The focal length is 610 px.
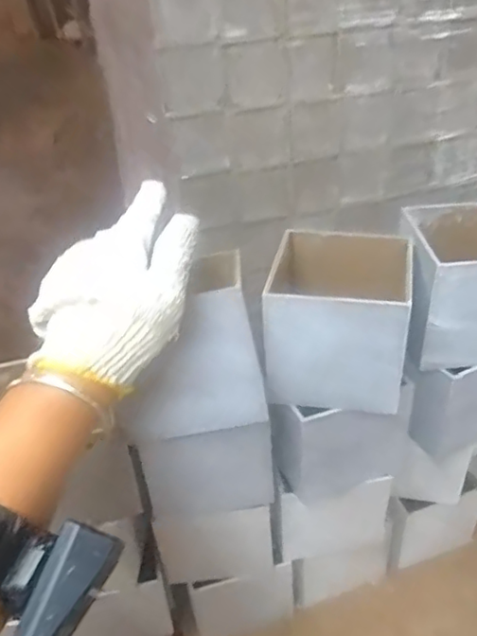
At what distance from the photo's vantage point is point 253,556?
60.0cm

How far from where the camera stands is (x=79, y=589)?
1.014 ft

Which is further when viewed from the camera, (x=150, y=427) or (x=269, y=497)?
(x=269, y=497)

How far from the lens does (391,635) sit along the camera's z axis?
64.8 centimetres

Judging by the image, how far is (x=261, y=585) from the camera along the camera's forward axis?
632mm

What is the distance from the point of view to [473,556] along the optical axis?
71.6 cm

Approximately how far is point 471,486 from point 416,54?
2.930 feet

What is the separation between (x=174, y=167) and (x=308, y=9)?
354mm

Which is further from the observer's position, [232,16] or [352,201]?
[352,201]

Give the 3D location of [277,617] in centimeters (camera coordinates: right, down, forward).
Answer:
(4.5, 35.1, 67.5)

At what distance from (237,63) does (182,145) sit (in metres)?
0.17

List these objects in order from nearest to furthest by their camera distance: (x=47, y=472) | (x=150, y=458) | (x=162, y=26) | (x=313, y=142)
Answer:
(x=47, y=472) < (x=150, y=458) < (x=162, y=26) < (x=313, y=142)

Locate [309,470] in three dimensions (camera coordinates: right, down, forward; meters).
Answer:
(0.064, 0.139, 0.536)

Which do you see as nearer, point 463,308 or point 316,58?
point 463,308

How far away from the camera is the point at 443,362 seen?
0.53 meters

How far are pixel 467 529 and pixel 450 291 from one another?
14.71 inches

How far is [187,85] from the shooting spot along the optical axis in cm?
111.0

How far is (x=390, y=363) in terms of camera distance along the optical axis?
46.5 centimetres

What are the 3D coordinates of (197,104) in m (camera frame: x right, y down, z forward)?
(-0.070, -0.371, 1.134)

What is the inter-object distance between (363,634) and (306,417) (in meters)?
0.33

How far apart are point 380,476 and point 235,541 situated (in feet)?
0.52

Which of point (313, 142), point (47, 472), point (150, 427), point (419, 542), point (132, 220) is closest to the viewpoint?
point (47, 472)

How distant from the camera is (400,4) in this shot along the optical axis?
115.3cm
